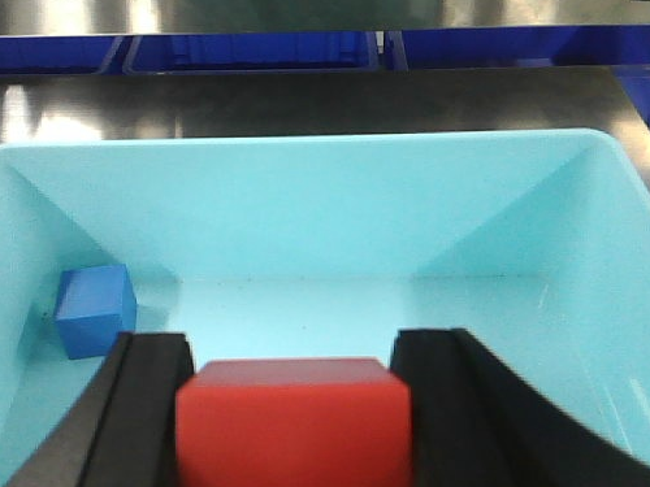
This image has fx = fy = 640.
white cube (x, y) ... Not in view
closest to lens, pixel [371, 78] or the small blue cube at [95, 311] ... The small blue cube at [95, 311]
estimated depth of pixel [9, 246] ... 33.0 centimeters
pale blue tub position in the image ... [302, 187]
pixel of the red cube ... [295, 447]
